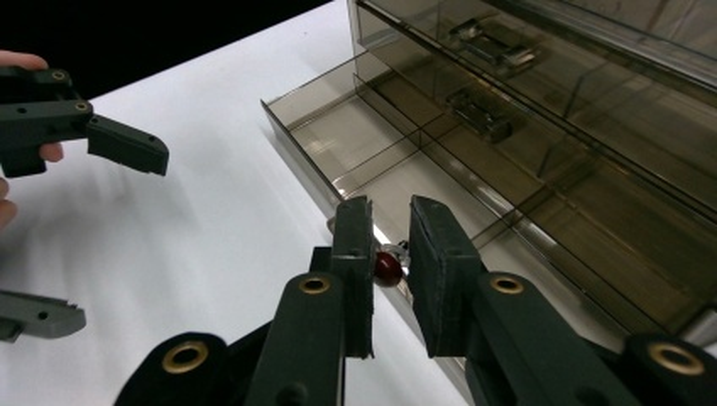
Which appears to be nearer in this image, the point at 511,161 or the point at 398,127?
the point at 511,161

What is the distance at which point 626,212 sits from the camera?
0.129m

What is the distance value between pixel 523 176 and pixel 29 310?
0.211 m

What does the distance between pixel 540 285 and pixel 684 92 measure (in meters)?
0.099

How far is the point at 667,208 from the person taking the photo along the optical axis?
11.6 cm

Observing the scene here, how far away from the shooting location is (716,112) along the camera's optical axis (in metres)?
0.094

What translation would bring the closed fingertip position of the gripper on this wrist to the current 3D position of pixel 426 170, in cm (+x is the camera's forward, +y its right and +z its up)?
(10.8, 3.2, 2.6)

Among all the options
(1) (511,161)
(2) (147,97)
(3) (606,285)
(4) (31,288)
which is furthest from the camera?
(2) (147,97)

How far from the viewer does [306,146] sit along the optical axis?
24.6 centimetres

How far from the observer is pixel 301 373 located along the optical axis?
0.159 ft

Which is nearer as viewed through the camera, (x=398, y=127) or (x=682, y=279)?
(x=682, y=279)

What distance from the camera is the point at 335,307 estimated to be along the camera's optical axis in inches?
2.44

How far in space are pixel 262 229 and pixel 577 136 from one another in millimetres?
160

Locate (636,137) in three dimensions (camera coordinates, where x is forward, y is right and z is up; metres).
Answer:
(0.114, 0.087, 0.020)

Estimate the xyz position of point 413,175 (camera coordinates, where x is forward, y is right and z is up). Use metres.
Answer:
(0.219, 0.033, 0.016)

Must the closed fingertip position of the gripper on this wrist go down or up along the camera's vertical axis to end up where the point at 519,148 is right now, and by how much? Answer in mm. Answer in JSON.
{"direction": "up", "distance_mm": 30}

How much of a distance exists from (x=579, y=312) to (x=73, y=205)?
0.984 feet

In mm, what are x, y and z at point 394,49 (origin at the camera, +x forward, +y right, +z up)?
(209, 21, 87)

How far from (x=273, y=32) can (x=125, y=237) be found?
22.6 centimetres

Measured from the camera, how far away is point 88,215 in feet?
0.766

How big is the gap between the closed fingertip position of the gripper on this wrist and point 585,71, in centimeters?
8.2

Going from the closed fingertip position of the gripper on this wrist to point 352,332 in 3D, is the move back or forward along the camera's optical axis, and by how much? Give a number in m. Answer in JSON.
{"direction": "back", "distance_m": 0.035}

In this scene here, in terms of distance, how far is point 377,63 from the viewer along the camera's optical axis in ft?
0.815

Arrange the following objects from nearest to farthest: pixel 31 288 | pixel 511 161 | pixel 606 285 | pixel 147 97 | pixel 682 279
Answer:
pixel 682 279
pixel 606 285
pixel 511 161
pixel 31 288
pixel 147 97

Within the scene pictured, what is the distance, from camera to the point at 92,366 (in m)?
0.175

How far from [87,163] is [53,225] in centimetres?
5.4

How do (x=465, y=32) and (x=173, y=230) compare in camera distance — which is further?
(x=173, y=230)
